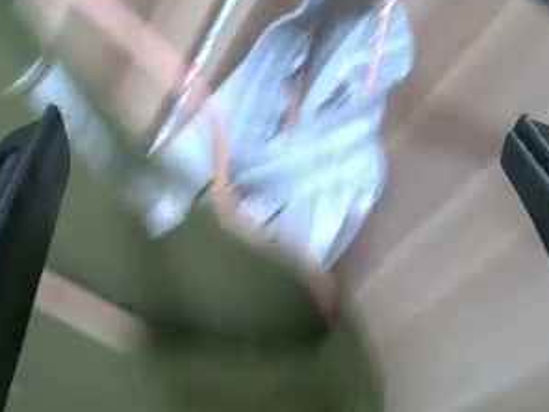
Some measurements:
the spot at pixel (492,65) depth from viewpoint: 60 centimeters.
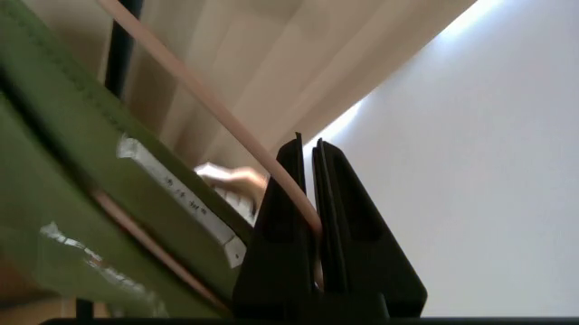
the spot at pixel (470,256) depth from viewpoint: 75 centimeters.
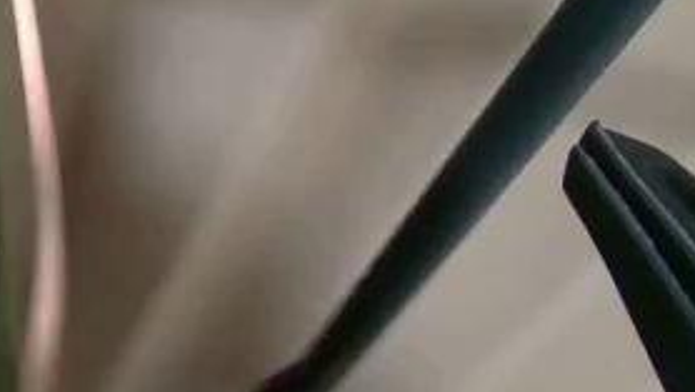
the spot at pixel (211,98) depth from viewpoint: 52 centimeters.
